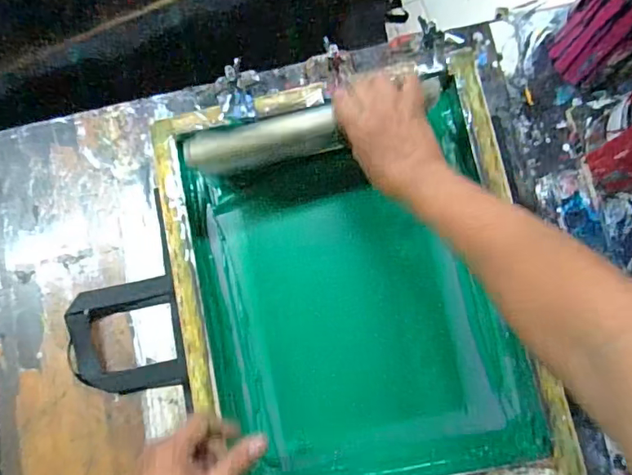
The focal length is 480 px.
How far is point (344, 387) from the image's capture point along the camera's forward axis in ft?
1.908

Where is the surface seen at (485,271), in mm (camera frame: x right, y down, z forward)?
(143, 29, 415)

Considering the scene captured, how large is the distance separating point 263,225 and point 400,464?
1.080ft

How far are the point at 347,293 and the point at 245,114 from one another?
0.828ft

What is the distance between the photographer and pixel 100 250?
62.8cm

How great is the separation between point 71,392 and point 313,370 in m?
0.304

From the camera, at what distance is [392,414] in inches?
22.43

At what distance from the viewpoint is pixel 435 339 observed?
589 mm

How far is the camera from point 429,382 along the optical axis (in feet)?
1.901

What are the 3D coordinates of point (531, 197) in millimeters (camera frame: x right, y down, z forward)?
(264, -48, 611)

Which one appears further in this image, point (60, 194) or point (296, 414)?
point (60, 194)

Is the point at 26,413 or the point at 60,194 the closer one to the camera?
the point at 26,413

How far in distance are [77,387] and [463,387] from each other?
0.474 m

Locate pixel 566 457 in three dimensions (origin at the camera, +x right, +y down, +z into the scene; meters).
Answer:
(0.265, 0.233, 0.510)

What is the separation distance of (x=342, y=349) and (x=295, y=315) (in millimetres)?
72

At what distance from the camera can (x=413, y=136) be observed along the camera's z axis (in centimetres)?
48.6

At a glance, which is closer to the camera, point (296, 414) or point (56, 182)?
point (296, 414)

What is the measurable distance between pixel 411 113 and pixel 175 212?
0.292 metres

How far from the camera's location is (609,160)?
1.805ft

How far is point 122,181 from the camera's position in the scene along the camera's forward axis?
646 mm

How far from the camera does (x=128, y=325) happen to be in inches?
23.71
